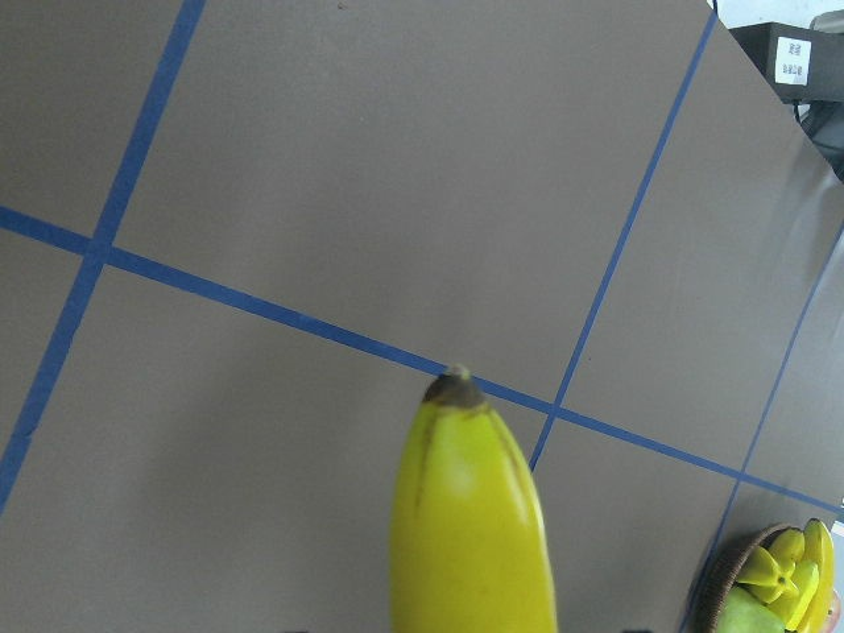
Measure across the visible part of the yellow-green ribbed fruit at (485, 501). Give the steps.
Real size ≈ 3.3 cm
Edges: (394, 501), (538, 501)
Apparent size = 538 − 394 = 144 px
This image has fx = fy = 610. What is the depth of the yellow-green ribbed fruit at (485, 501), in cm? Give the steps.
Distance from the camera = focal length × real size ÷ apparent size = 610 × 3.3 ÷ 144 = 14.0 cm
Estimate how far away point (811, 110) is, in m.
0.85
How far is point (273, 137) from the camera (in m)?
0.36
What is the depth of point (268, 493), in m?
0.41
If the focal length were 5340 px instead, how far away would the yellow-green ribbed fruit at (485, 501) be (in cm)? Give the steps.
Distance from the camera = focal length × real size ÷ apparent size = 5340 × 3.3 ÷ 144 = 122.4 cm
